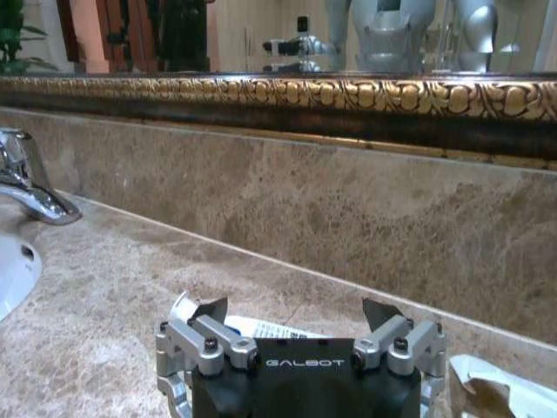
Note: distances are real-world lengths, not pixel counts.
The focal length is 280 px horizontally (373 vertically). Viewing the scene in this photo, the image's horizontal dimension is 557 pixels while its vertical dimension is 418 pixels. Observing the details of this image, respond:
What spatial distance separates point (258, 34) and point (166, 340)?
2237 mm

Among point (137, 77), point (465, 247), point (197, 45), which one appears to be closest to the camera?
point (465, 247)

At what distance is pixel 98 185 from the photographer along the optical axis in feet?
1.798

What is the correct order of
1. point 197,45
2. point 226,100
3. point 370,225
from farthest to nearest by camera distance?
point 197,45
point 226,100
point 370,225

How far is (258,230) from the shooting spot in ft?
1.278

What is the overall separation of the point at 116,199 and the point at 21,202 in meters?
0.142

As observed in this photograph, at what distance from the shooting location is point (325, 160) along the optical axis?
32.3 cm

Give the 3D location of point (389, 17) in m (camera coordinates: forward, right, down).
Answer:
(0.879, 0.342, -0.465)

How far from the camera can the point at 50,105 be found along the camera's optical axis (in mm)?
571

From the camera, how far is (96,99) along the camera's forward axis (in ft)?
1.638

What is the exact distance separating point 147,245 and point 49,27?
120.8 cm

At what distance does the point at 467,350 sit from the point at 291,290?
180 mm

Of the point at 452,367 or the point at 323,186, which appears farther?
the point at 323,186

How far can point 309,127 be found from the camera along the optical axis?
1.068 feet

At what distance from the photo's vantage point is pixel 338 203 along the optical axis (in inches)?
12.87

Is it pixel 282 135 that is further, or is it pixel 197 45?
pixel 197 45

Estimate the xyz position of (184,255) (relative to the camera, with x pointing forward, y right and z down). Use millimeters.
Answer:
(403, -137, 42)

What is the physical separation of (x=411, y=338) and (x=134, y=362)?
0.783ft

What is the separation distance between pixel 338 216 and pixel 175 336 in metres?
0.231

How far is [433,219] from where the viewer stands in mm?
281

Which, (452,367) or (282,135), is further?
(282,135)

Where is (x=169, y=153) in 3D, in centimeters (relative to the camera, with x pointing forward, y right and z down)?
(44.0, -17.3, -7.3)

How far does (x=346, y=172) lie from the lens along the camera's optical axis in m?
0.314
